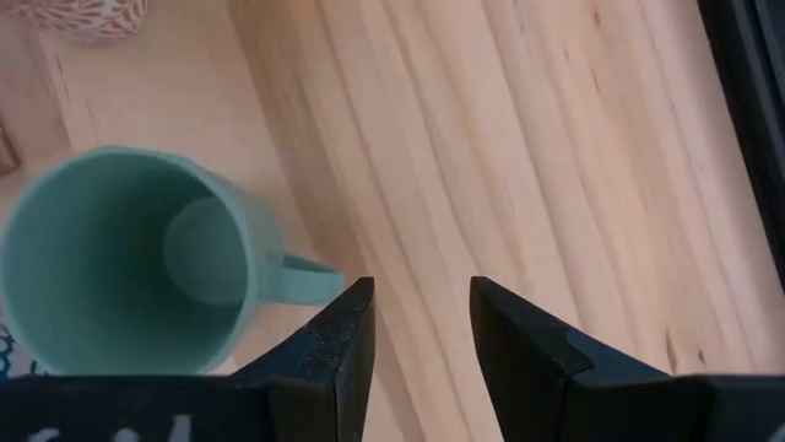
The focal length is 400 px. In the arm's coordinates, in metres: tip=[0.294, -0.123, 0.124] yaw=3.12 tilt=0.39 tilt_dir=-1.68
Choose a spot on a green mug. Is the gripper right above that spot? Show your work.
Green mug: at (145, 263)
Spot straight below the gripper: (398, 260)
Error right in the image ≈ -0.133 m
Error up in the image ≈ 0.000 m
Image right, in the arm's axes = (cos(yaw), sin(yaw)) = (cos(3.12), sin(3.12)) = (-1.000, 0.022)
Image up, in the arm's axes = (-sin(yaw), cos(yaw)) = (-0.022, -1.000)
Move = error right * image right + error up * image up = -0.133 * (-1.000, 0.022) + 0.000 * (-0.022, -1.000) = (0.133, -0.003) m
Target = tip + move = (0.294, -0.123) + (0.133, -0.003) = (0.427, -0.126) m
Distance to move = sqrt(0.133^2 + (-0.003)^2) = 0.133 m
Lined up (within 0.02 m)? 0.133 >= 0.02, so no
